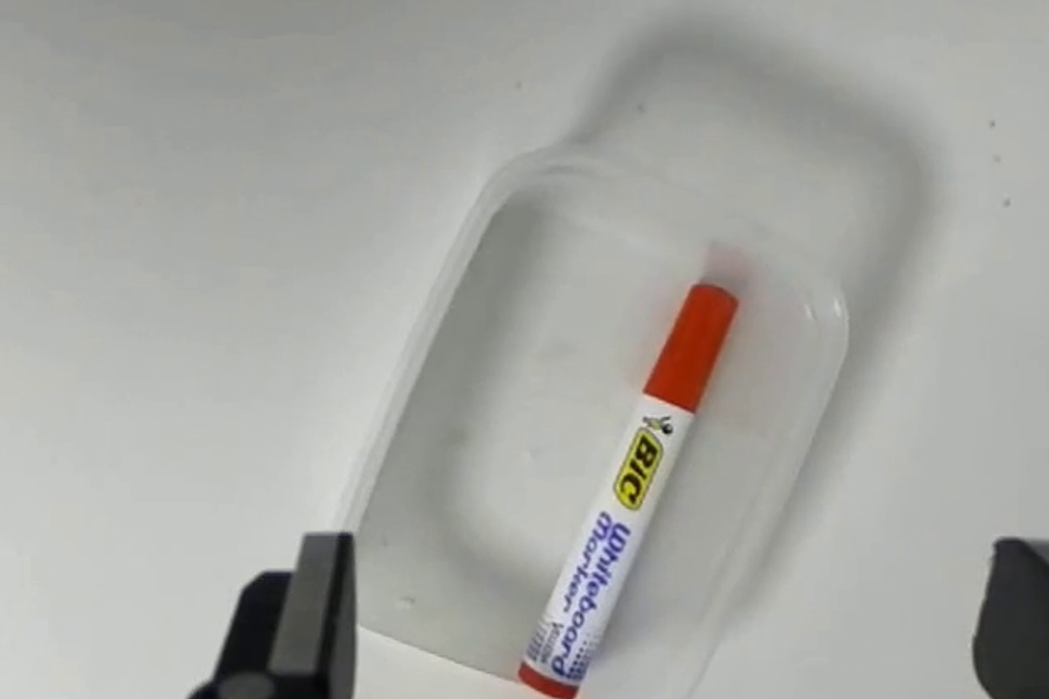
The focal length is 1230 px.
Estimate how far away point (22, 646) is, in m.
0.356
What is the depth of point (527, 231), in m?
0.356
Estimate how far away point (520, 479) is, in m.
0.370
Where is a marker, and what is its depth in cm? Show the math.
Location: (644, 457)
Edge pixels: (542, 693), (720, 288)
Apparent size = √((720 − 542)² + (693 − 288)²) = 442 px
Actual size ≈ 12.9 cm
Depth = focal length × actual size / apparent size = 1230 × 12.9 / 442 = 35.9 cm
